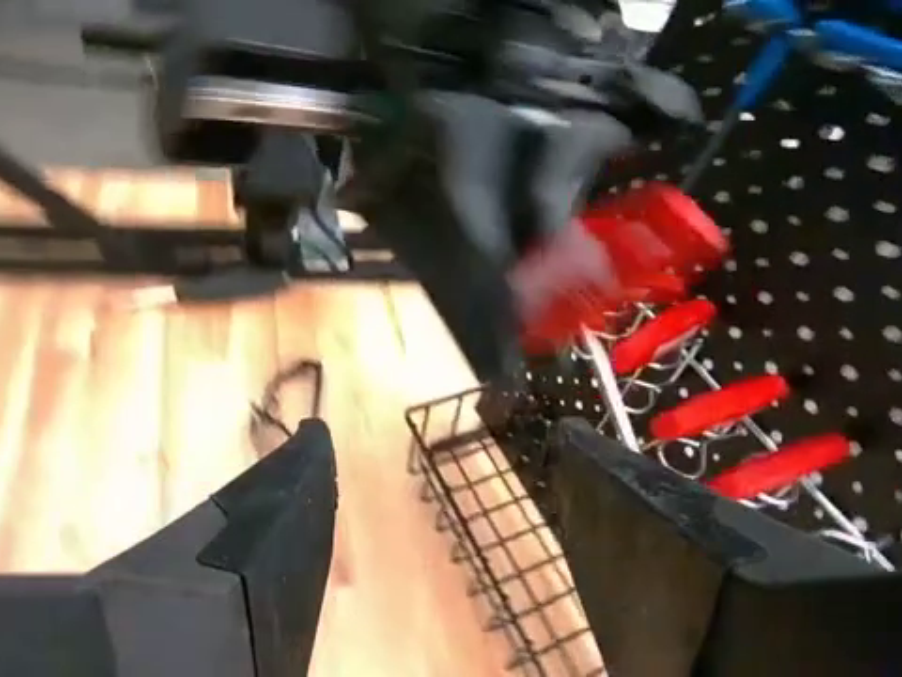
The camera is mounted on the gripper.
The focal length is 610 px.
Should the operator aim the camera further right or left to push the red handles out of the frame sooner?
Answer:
Left
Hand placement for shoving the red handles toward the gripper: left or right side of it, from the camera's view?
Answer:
Right
